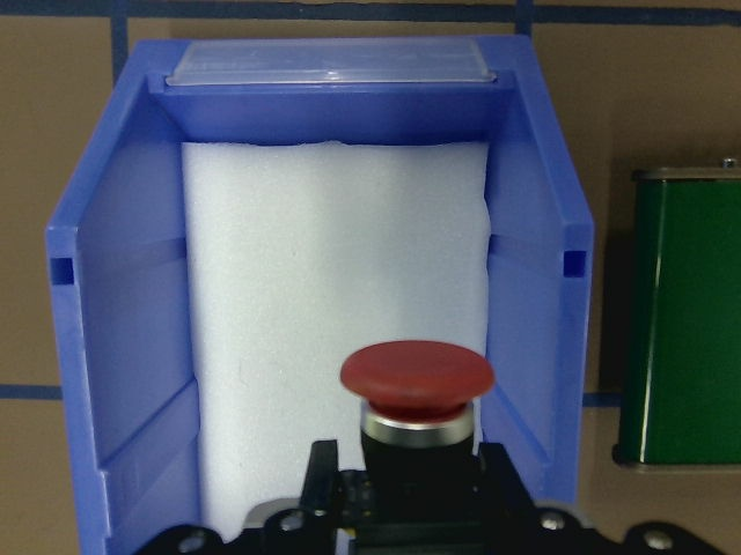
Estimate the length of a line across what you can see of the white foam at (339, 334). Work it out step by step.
Real span ≈ 17.1 cm
Endpoints: (193, 341), (486, 328)
Span in pixels = √((486 - 193)² + (341 - 328)²) = 293 px
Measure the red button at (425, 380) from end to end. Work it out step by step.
Real span ≈ 3.7 cm
Endpoints: (342, 380), (493, 380)
Span in pixels = 493 - 342 = 151 px
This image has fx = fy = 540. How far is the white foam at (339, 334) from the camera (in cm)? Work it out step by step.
Depth = focal length · real span / span in pixels = 540 · 17.1 / 293 = 31.5 cm
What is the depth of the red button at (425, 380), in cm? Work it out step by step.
Depth = focal length · real span / span in pixels = 540 · 3.7 / 151 = 13.2 cm
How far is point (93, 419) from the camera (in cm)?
21.2
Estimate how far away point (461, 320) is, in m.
0.312
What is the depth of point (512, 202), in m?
0.262
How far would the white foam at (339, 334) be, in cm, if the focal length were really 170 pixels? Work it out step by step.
Depth = focal length · real span / span in pixels = 170 · 17.1 / 293 = 9.9 cm
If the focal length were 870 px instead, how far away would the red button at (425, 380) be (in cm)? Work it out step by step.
Depth = focal length · real span / span in pixels = 870 · 3.7 / 151 = 21.3 cm
